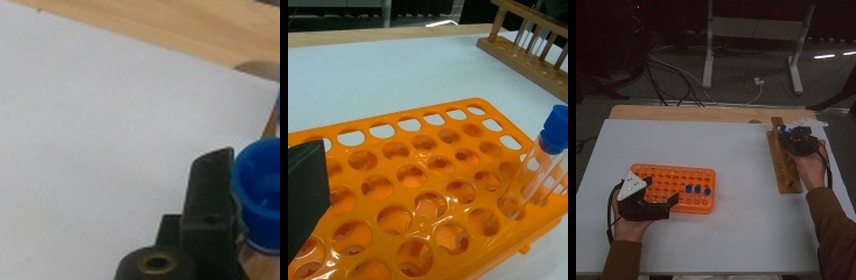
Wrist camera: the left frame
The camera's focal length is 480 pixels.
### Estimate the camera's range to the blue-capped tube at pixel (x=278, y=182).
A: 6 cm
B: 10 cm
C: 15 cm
B: 10 cm

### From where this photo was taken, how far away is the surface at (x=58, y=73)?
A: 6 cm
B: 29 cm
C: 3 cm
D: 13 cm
B: 29 cm

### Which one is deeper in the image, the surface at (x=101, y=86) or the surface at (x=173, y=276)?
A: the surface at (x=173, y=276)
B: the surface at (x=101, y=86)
B: the surface at (x=101, y=86)

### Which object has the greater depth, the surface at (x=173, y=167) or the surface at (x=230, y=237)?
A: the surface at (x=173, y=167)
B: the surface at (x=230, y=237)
A: the surface at (x=173, y=167)

